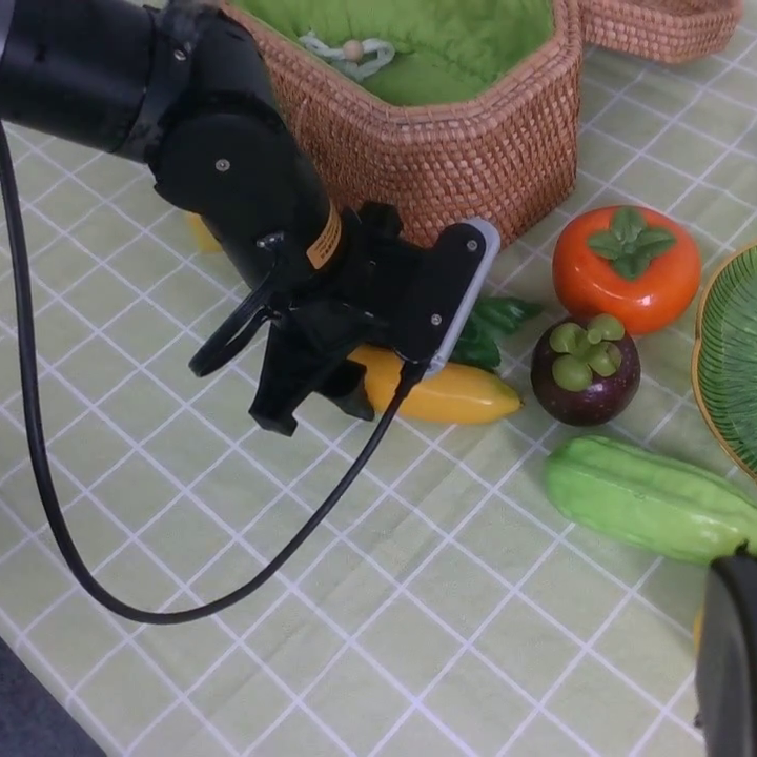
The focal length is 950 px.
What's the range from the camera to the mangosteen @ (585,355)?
52.5 centimetres
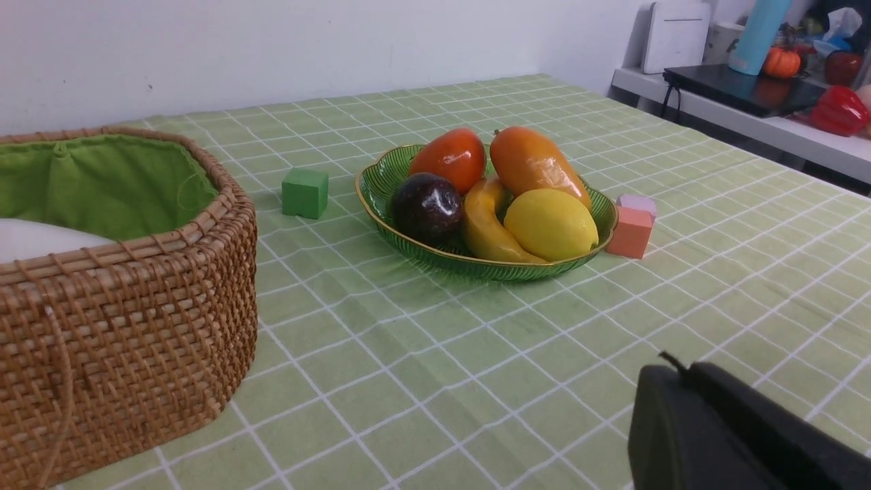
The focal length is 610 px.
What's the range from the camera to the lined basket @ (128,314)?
29.3 centimetres
